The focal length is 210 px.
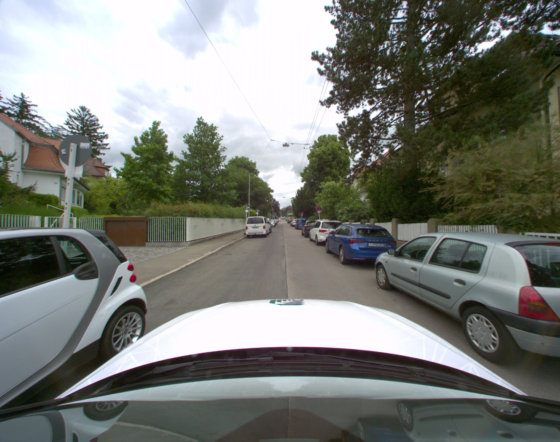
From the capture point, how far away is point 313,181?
139 ft

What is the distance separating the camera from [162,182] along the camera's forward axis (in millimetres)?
15756

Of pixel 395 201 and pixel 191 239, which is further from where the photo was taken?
pixel 191 239

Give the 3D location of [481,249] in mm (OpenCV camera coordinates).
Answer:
(2506, 373, 2652)

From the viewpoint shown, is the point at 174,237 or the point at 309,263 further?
the point at 174,237

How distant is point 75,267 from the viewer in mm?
2083

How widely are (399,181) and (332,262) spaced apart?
18.3 feet

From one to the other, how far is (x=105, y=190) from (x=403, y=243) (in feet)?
104

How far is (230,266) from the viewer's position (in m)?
7.28

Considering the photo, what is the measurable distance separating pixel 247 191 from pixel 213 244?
25.0 m

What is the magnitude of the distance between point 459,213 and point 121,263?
879 cm

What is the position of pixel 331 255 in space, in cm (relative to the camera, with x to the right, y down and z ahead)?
(215, 160, 940)

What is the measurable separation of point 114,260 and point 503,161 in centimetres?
990

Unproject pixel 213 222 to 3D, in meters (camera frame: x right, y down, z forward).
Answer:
(-5.72, 0.23, 17.02)

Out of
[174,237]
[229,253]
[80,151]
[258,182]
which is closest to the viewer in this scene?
[80,151]

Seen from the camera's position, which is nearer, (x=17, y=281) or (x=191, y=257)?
(x=17, y=281)

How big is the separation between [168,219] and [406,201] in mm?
12918

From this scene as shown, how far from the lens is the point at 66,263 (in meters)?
2.10

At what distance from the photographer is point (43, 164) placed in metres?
18.6

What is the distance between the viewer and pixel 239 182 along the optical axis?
118ft

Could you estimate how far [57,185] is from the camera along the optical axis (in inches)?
743

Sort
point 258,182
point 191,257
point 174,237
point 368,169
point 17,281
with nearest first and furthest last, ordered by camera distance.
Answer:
point 17,281 → point 191,257 → point 174,237 → point 368,169 → point 258,182

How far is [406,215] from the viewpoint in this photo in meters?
10.4
